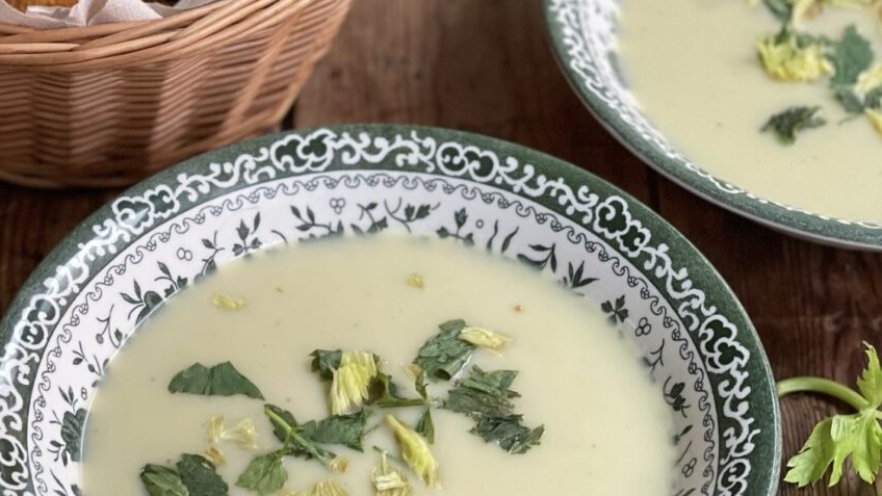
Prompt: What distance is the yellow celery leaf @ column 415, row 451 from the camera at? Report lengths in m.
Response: 0.576 m

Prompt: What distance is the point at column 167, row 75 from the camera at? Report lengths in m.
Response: 0.623 m

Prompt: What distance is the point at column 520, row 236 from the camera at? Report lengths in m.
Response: 0.628 m

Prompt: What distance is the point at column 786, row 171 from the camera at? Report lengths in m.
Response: 0.659 m

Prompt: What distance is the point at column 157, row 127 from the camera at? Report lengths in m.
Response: 0.654 m

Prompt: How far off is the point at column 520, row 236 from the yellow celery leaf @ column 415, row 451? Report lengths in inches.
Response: 3.3 in

